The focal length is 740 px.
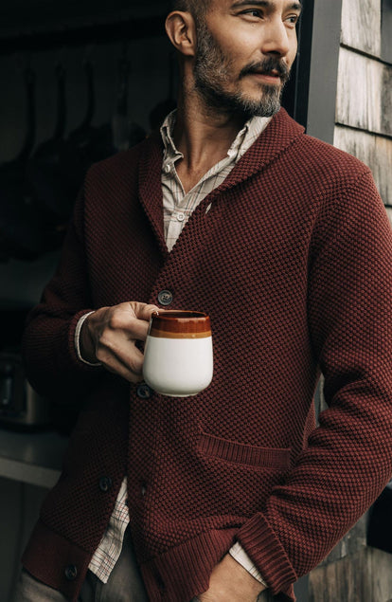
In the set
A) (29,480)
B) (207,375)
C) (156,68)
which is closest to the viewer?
(207,375)

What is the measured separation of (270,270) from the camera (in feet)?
4.10

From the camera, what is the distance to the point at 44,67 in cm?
280

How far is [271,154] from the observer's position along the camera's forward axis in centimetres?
129

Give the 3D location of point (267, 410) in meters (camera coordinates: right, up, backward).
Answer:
(0.12, -0.19, -1.26)

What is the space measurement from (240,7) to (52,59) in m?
1.61

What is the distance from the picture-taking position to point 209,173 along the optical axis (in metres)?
1.36

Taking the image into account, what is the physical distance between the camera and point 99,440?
1.36 meters

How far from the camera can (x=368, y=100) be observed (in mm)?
1780

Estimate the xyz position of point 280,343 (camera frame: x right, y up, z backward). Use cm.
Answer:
(14, -7, -125)

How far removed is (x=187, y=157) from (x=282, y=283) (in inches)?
14.4

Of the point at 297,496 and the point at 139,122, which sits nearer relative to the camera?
the point at 297,496

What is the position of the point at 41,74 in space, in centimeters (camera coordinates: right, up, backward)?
(-59, 87, -283)

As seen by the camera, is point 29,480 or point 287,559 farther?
point 29,480

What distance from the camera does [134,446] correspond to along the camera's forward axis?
126 centimetres

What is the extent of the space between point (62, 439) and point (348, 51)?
135 cm

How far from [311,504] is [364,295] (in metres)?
0.34

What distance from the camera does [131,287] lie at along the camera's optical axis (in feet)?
4.47

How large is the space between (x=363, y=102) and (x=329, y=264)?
71 centimetres

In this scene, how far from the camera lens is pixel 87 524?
1.31 m

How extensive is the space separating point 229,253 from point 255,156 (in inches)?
7.1

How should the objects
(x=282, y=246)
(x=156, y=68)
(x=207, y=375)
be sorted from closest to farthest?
(x=207, y=375), (x=282, y=246), (x=156, y=68)

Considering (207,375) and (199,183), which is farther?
(199,183)
